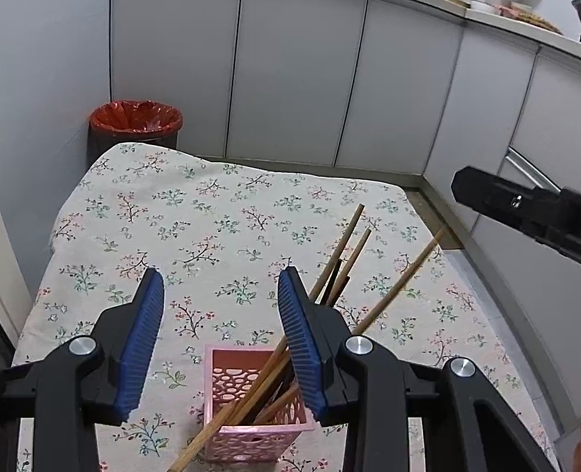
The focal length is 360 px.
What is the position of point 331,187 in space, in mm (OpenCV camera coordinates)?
(81, -92, 682)

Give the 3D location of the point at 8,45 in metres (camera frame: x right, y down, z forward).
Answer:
(-0.437, -0.296, 0.368)

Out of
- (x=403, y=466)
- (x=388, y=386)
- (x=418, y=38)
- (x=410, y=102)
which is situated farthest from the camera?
(x=410, y=102)

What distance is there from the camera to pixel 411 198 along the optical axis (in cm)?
138.0

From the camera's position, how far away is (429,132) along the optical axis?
126.9 centimetres

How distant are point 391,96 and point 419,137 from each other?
217mm

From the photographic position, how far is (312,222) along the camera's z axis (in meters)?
0.589

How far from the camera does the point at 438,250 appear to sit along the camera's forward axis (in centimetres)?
59.1

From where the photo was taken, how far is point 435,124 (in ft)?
4.098

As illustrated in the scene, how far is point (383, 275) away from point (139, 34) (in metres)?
0.946

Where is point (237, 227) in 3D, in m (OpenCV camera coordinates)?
(-0.081, -0.014, 0.540)

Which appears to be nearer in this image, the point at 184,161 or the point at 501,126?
the point at 184,161

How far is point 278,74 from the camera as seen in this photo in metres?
1.036

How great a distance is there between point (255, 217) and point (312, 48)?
715 mm

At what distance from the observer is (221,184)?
0.615m

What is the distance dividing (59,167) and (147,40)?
509 millimetres

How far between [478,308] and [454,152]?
0.863m

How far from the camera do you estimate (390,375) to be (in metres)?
0.080

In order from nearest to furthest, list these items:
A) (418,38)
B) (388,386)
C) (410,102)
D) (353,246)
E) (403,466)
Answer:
(403,466), (388,386), (353,246), (418,38), (410,102)

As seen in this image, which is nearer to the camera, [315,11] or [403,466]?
[403,466]

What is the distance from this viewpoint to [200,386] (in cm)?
33.4

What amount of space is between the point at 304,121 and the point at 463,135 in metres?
0.579
